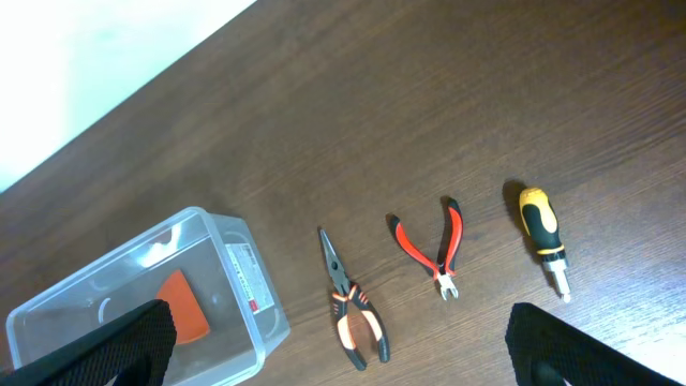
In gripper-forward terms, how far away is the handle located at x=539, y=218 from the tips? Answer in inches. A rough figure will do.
about 9 inches
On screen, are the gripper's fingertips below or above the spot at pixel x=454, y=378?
above
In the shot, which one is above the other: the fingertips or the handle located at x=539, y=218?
the handle located at x=539, y=218
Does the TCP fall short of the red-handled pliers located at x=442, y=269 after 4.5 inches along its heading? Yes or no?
yes
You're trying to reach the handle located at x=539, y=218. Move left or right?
right
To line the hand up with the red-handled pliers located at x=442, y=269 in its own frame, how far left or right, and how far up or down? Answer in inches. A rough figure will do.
right by 4 inches / down by 7 inches
